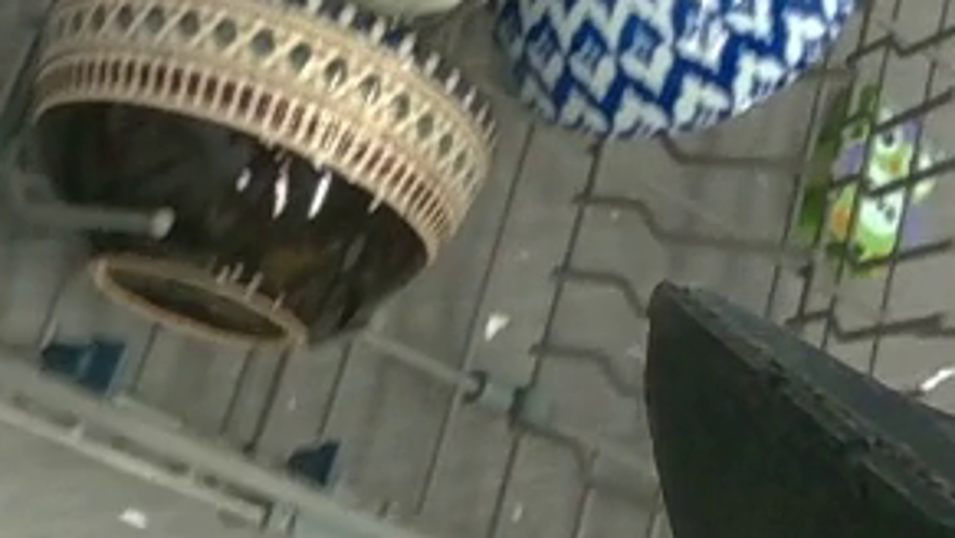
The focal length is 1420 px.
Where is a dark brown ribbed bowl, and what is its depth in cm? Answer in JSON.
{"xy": [257, 139], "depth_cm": 29.1}
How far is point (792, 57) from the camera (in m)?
0.395
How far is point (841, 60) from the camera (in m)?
0.586
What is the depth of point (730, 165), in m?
0.539
